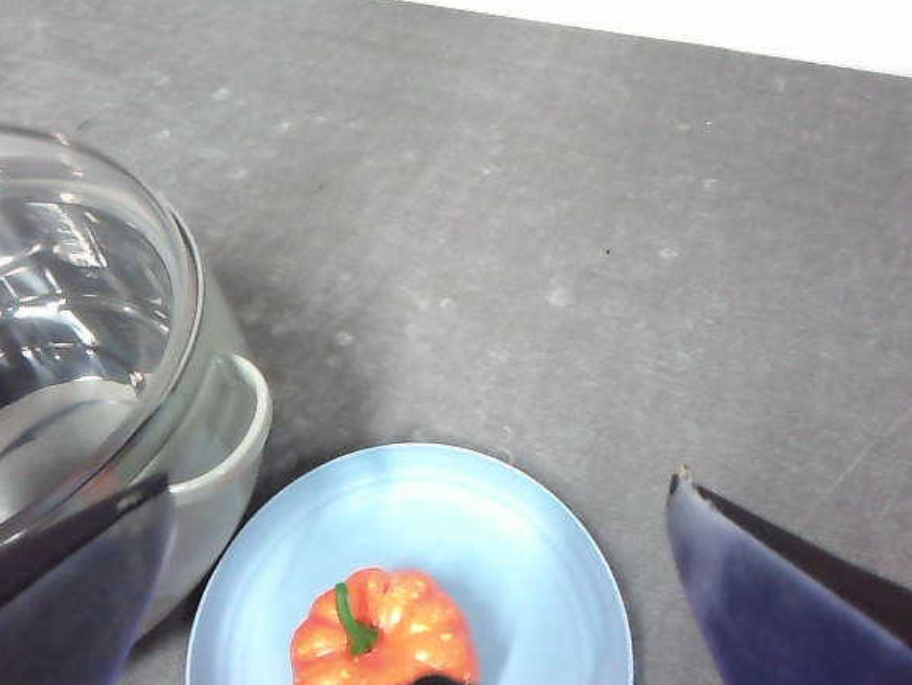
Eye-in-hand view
(1) Find the left/right offset of the pumpkin relative to the tips of the gripper. (in cm) Return JSON. Count right as positive.
Solution: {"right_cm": -1.6}
(2) you need to point at the pumpkin - up or down in your camera picture? Return JSON.
Solution: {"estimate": "down"}
(3) Project the fingertip-to-pumpkin vector onto the approach axis: how long is it? (in cm) Return JSON.
Solution: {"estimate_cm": 10.9}
